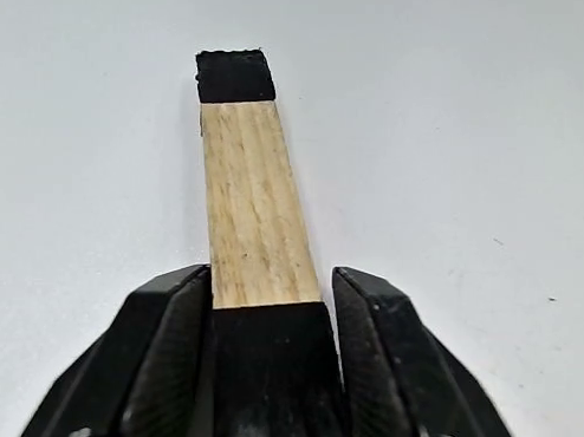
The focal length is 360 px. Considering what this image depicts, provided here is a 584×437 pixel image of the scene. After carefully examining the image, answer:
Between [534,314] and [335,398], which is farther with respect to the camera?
[534,314]

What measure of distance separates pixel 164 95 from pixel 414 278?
0.115 m

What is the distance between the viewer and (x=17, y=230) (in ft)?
0.354

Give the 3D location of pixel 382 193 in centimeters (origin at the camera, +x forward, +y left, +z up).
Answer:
(12.7, -3.1, 0.9)

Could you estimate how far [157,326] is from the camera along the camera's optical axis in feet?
0.205

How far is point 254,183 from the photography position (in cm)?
10.8

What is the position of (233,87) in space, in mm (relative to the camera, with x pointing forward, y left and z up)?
(125, 20, 43)

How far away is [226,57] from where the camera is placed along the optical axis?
0.132 m

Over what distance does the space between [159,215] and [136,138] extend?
1.35 inches

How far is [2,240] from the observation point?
10.6cm

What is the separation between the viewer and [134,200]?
11.8 centimetres

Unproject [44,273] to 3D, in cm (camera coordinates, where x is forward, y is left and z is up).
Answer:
(10.1, 7.2, -1.6)

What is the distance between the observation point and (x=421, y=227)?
0.397 ft

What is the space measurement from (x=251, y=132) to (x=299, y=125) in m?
0.029

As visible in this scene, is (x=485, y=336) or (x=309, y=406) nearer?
(x=309, y=406)

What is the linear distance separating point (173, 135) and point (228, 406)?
9.9 cm

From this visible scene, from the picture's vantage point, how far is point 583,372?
98mm

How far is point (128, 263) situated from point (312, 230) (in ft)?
0.192

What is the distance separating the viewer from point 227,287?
87 mm

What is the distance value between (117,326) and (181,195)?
0.215 ft

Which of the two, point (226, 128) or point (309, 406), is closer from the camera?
point (309, 406)
